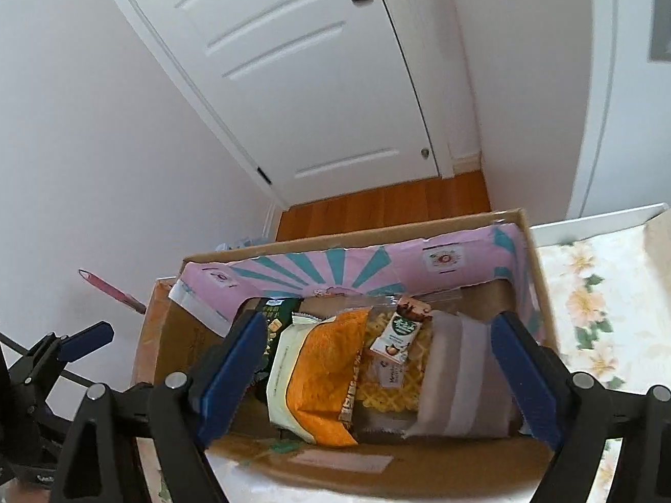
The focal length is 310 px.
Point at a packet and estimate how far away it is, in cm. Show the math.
Location: (391, 344)
Edges: (385, 359), (418, 300)
Span in pixels = √((418 - 385)² + (359 - 300)²) = 68 px
Actual span ≈ 5.4 cm
Depth = focal length × actual span / span in pixels = 310 × 5.4 / 68 = 24.6 cm
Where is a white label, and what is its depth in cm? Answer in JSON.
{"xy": [349, 462], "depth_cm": 16.4}
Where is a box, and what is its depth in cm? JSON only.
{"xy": [459, 469], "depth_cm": 13.8}
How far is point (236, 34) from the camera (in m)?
0.805
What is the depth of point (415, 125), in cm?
113.3
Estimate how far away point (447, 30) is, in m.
0.804
